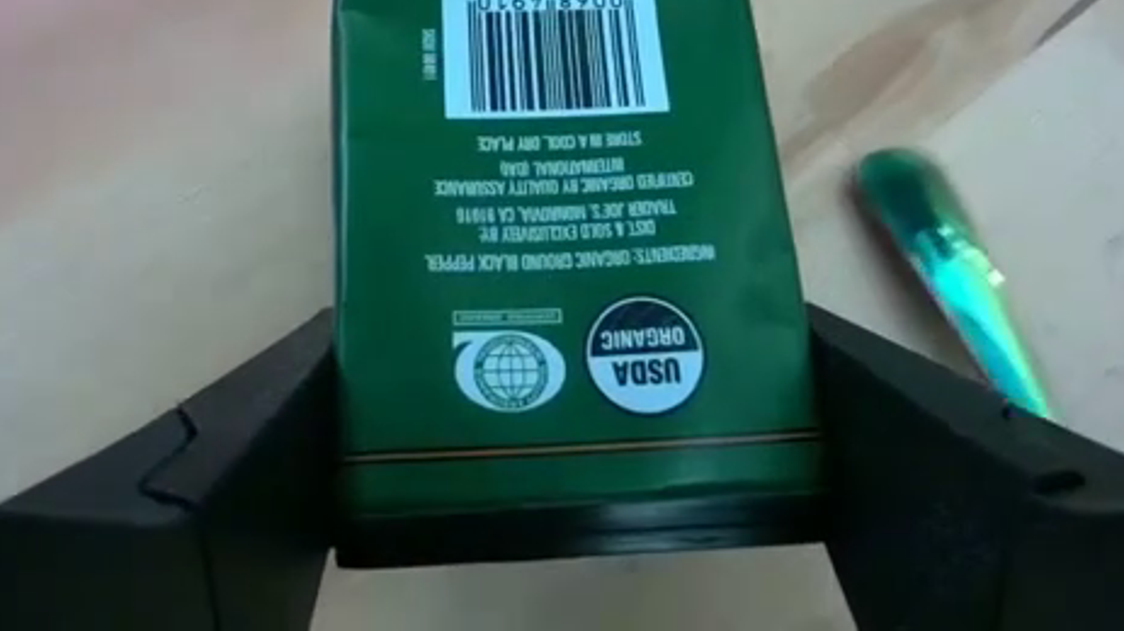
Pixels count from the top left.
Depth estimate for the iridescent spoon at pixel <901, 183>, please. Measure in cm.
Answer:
14.6 centimetres
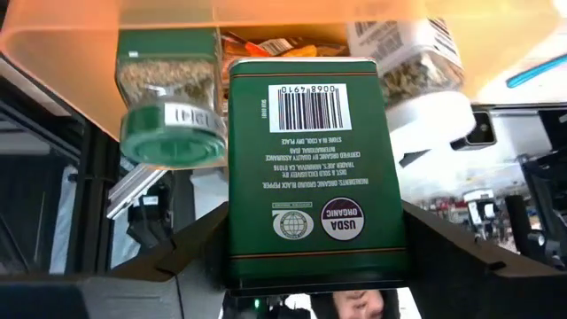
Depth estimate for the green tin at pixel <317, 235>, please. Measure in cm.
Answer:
8.5 centimetres
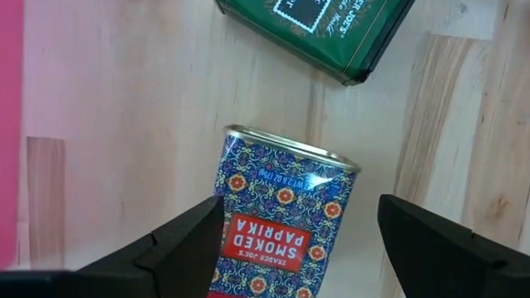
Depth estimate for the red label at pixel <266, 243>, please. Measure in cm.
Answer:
12.3 centimetres
